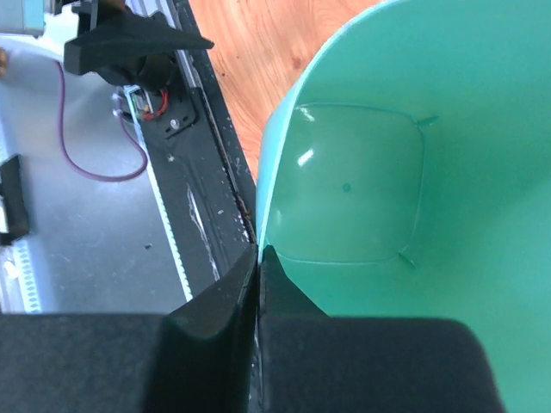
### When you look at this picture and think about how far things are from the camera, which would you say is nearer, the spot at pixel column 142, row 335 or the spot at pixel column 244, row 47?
the spot at pixel column 142, row 335

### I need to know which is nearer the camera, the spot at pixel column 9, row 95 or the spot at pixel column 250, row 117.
the spot at pixel column 250, row 117

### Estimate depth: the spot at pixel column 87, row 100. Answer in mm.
approximately 646 millimetres

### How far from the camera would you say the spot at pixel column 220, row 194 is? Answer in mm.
approximately 519 millimetres

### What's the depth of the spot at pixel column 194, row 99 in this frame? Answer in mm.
approximately 543 millimetres

